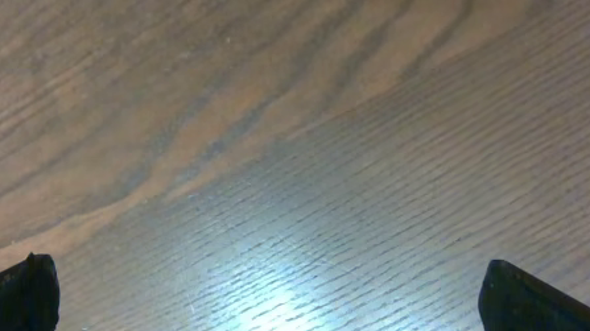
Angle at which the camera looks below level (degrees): 78
